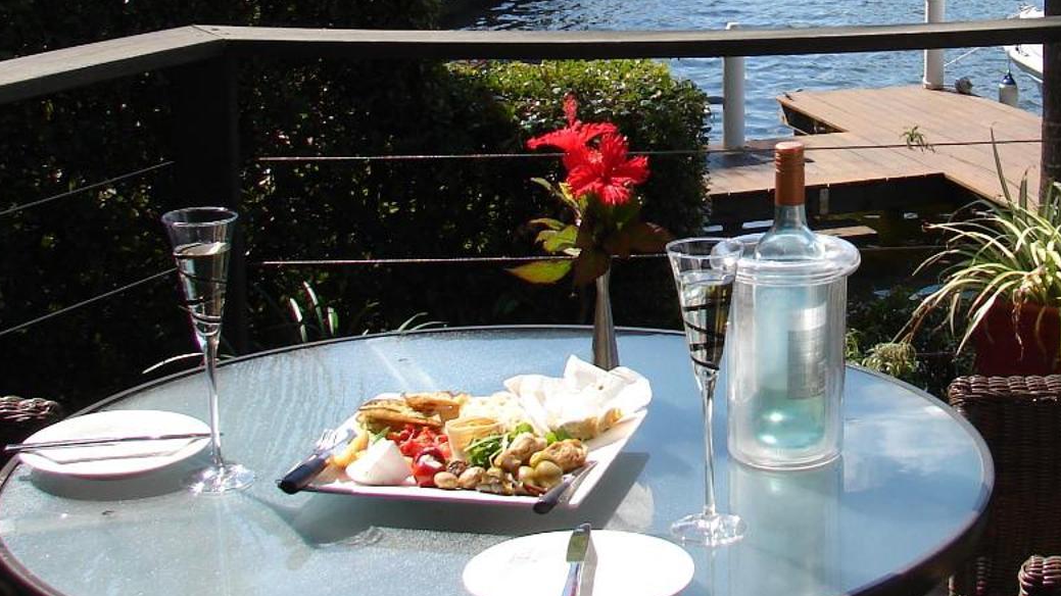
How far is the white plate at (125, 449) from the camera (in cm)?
212.3
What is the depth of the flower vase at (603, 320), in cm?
233.6
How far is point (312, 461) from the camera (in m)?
2.002
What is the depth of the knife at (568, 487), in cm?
190.7
